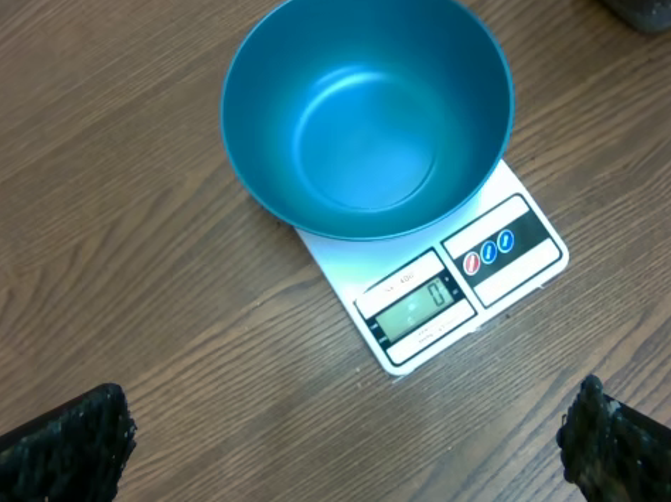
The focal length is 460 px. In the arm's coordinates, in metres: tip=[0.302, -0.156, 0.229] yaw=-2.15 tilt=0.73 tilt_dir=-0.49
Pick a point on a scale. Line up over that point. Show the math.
Scale: pixel (425, 283)
Where the gripper would land: (378, 385)
Error right in the image: about 0.033 m
Error up in the image: about 0.067 m
Image right, in the arm's axes = (cos(yaw), sin(yaw)) = (cos(-2.15), sin(-2.15)) = (-0.547, -0.837)
Image up, in the arm's axes = (-sin(yaw), cos(yaw)) = (0.837, -0.547)
Move = error right * image right + error up * image up = 0.033 * (-0.547, -0.837) + 0.067 * (0.837, -0.547) = (0.038, -0.064) m
Goal = tip + move = (0.302, -0.156) + (0.038, -0.064) = (0.340, -0.220) m
Length of the move = sqrt(0.038^2 + (-0.064)^2) = 0.074 m
Lined up to begin with (within 0.02 m)? 0.074 >= 0.02, so no
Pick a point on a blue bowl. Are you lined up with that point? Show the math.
Blue bowl: pixel (368, 94)
Where the gripper would land: (378, 385)
Error right in the image: about -0.005 m
Error up in the image: about 0.203 m
Image right, in the arm's axes = (cos(yaw), sin(yaw)) = (cos(-2.15), sin(-2.15)) = (-0.547, -0.837)
Image up, in the arm's axes = (-sin(yaw), cos(yaw)) = (0.837, -0.547)
Move = error right * image right + error up * image up = -0.005 * (-0.547, -0.837) + 0.203 * (0.837, -0.547) = (0.173, -0.107) m
Goal = tip + move = (0.302, -0.156) + (0.173, -0.107) = (0.475, -0.263) m
Length of the move = sqrt(0.173^2 + (-0.107)^2) = 0.203 m
Lined up (within 0.02 m)? 0.203 >= 0.02, so no
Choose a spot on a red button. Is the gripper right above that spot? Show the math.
Red button: pixel (472, 260)
Where the gripper would land: (378, 385)
Error right in the image: about 0.065 m
Error up in the image: about 0.083 m
Image right, in the arm's axes = (cos(yaw), sin(yaw)) = (cos(-2.15), sin(-2.15)) = (-0.547, -0.837)
Image up, in the arm's axes = (-sin(yaw), cos(yaw)) = (0.837, -0.547)
Move = error right * image right + error up * image up = 0.065 * (-0.547, -0.837) + 0.083 * (0.837, -0.547) = (0.034, -0.100) m
Goal = tip + move = (0.302, -0.156) + (0.034, -0.100) = (0.336, -0.256) m
Length of the move = sqrt(0.034^2 + (-0.100)^2) = 0.106 m
Lined up (within 0.02 m)? 0.106 >= 0.02, so no
